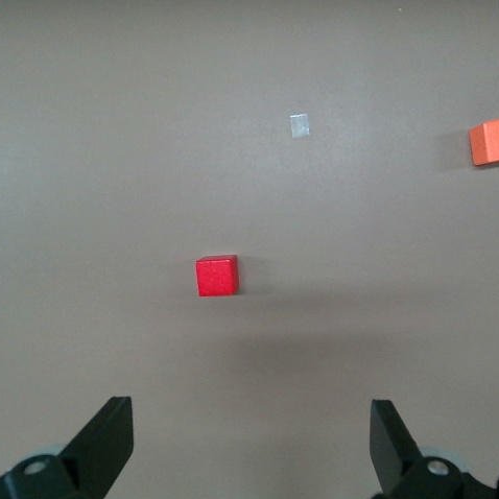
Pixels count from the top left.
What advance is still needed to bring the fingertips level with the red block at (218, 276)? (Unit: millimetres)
About 382 millimetres.
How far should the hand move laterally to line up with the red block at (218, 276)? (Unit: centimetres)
Left by 7.1 centimetres.
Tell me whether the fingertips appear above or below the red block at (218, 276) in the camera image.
Below.
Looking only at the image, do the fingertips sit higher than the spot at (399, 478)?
Yes.
